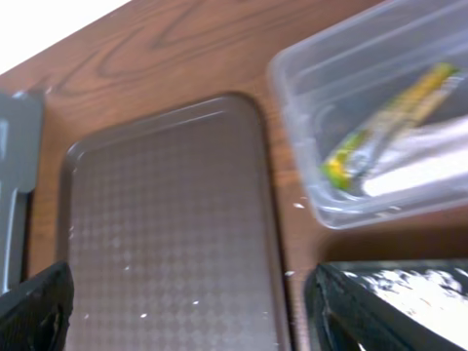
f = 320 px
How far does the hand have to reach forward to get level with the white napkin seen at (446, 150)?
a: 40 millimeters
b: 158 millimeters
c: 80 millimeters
b
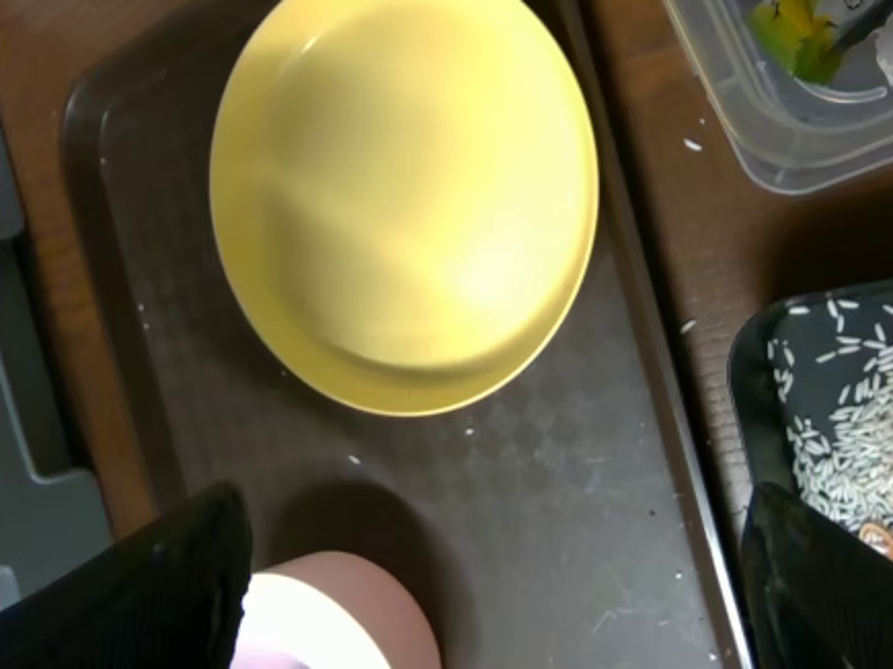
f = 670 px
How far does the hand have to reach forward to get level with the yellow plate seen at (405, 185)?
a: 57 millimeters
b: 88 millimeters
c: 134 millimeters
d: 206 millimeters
d
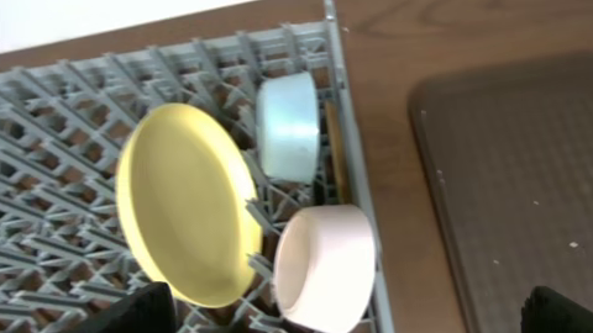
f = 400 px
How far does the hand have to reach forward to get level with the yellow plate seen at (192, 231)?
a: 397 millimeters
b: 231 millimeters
b
